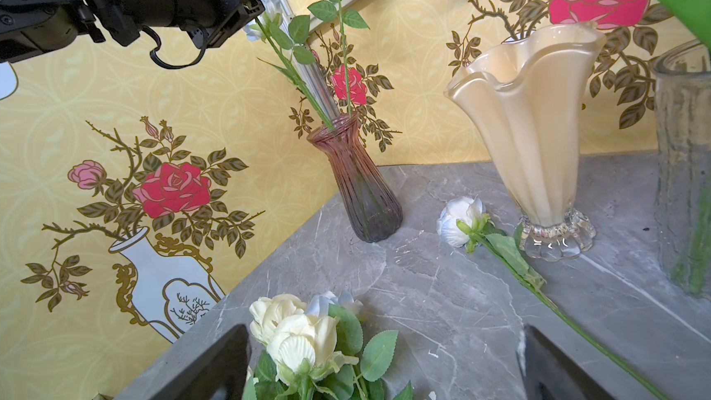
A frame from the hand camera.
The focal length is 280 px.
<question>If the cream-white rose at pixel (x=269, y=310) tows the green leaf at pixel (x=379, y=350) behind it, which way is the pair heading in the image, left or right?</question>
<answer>Left</answer>
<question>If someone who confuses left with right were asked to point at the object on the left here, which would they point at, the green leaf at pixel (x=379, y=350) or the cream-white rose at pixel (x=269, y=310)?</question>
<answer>The green leaf</answer>
